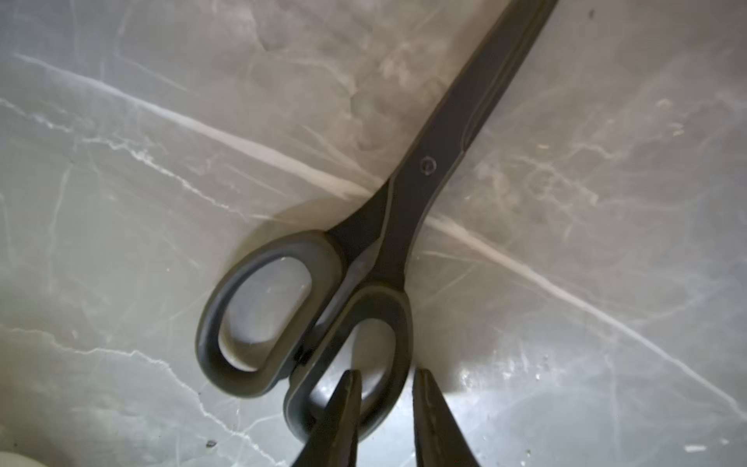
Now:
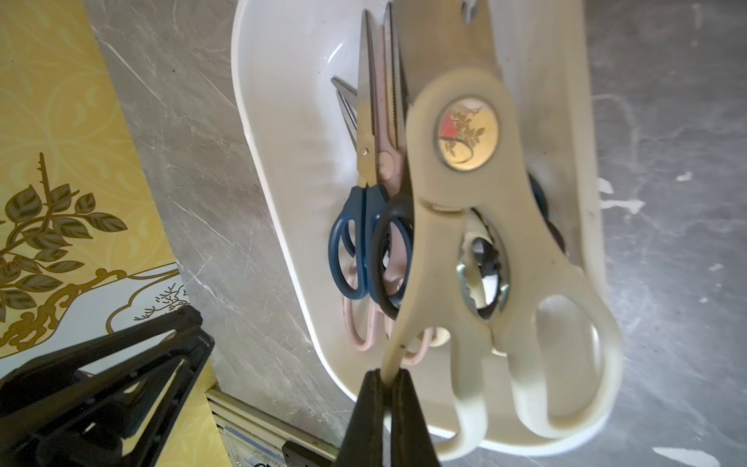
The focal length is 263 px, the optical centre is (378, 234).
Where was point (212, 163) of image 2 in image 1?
out of view
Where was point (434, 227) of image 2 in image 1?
moved
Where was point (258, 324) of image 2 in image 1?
out of view
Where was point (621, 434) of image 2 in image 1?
out of view
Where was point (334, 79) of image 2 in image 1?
out of view
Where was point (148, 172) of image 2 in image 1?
out of view
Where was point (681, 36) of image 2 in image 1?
out of view
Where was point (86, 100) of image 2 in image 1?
out of view
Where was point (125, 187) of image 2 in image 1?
out of view
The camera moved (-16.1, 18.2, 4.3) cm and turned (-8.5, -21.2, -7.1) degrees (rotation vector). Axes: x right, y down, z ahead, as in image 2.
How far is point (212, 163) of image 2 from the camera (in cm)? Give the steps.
Match in image 1: out of view, so can't triangulate
Estimated depth ≈ 29.2 cm
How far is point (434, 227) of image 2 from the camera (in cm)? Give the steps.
Match in image 1: it moved, so can't triangulate
Estimated depth ≈ 7.2 cm
